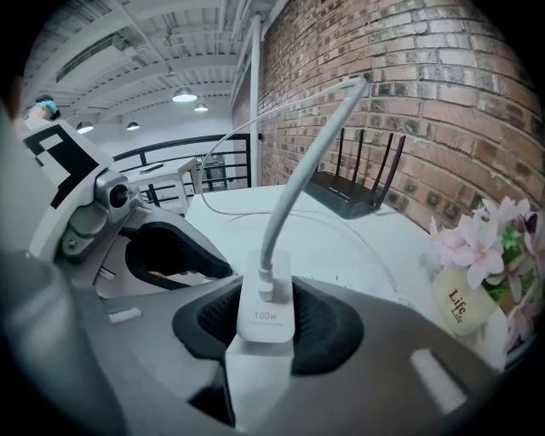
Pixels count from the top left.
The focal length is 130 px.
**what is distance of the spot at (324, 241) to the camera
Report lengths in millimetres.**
around 220 millimetres

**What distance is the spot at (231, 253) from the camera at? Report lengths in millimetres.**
around 194 millimetres

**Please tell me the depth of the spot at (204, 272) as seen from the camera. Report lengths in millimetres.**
around 121 millimetres

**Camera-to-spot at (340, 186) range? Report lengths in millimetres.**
around 337 millimetres

